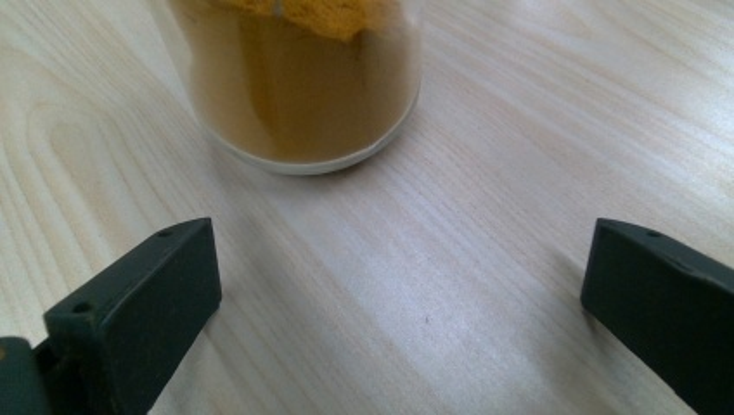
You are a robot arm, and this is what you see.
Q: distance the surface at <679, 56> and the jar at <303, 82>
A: roughly 7.7 in
